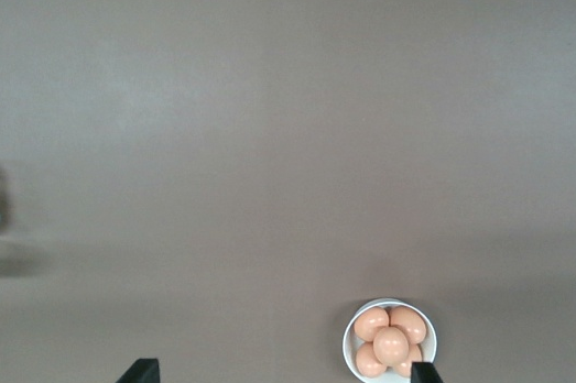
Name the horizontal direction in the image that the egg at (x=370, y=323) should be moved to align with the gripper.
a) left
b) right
a
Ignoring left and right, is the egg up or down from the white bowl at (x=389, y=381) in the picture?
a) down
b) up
b
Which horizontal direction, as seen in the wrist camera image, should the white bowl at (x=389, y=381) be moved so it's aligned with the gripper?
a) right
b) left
b
